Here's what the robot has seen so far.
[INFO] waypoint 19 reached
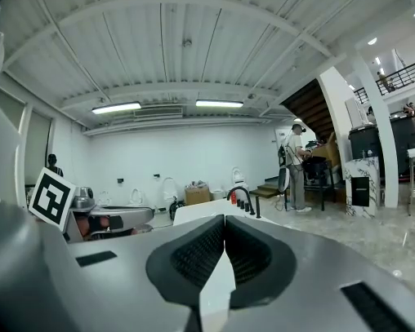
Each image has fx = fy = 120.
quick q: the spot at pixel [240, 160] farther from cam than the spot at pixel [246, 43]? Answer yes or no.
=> yes
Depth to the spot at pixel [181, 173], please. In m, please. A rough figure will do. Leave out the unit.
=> 4.8
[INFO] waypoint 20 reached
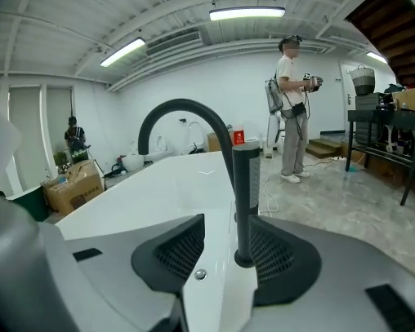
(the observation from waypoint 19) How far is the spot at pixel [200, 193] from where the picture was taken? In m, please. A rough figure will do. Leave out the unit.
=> 4.0
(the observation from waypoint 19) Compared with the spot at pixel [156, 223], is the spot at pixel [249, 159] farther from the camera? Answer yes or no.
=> yes
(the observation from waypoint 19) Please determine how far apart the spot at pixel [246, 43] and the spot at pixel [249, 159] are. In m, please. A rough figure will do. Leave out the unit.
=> 4.4
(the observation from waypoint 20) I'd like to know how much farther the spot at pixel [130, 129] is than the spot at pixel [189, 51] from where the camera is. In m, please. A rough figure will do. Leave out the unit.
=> 1.9
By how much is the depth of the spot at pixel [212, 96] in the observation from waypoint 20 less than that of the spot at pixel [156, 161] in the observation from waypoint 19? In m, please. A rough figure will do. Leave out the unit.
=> 1.2
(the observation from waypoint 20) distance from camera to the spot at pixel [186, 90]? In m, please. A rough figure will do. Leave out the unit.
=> 3.6
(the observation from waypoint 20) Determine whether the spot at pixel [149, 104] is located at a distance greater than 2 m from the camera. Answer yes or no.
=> yes
